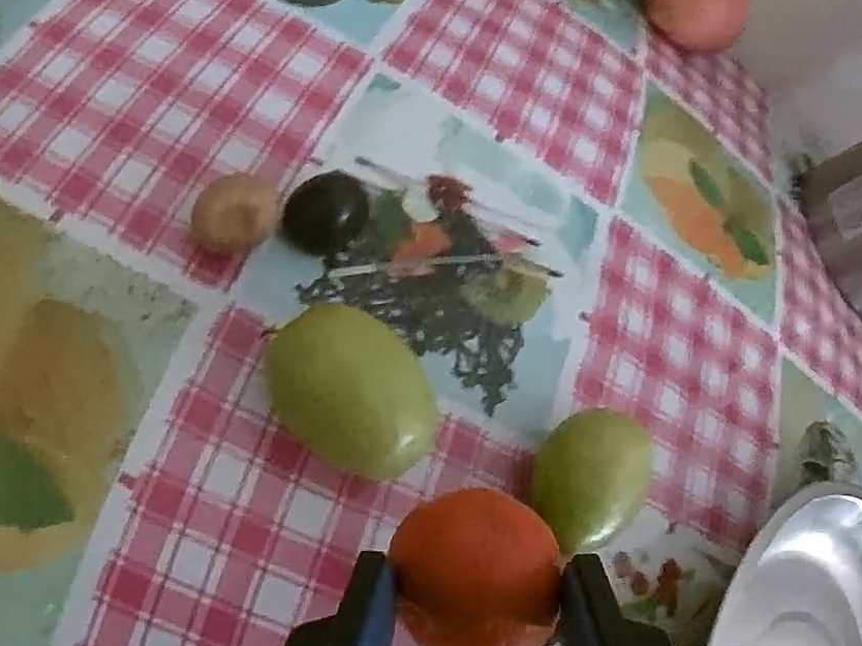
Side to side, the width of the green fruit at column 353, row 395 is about 5.0 centimetres.
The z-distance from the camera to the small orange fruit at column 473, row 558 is 11.9 centimetres.
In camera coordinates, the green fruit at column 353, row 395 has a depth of 16.0 centimetres.
